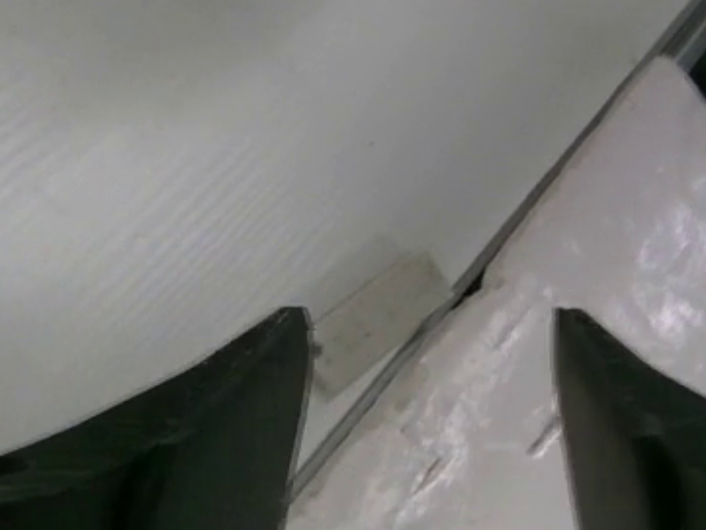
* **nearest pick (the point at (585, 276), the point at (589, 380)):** The point at (589, 380).
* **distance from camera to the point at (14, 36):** 23.4 centimeters.
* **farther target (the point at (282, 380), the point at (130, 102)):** The point at (130, 102).
